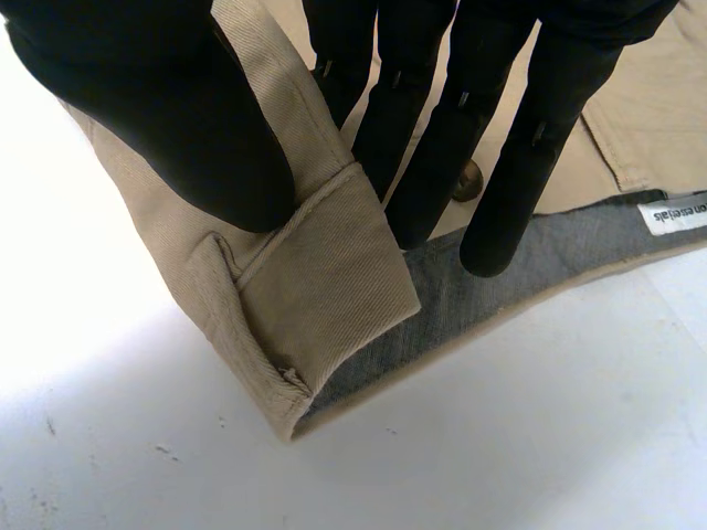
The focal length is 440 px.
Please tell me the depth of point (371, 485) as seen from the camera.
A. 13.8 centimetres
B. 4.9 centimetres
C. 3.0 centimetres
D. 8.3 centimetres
A
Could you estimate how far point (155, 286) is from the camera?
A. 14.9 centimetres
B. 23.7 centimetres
A
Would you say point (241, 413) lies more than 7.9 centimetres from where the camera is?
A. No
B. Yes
B
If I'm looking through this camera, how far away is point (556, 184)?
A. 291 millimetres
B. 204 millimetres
B
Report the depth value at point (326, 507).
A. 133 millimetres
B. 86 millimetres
A
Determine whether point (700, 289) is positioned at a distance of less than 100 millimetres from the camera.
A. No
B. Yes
A
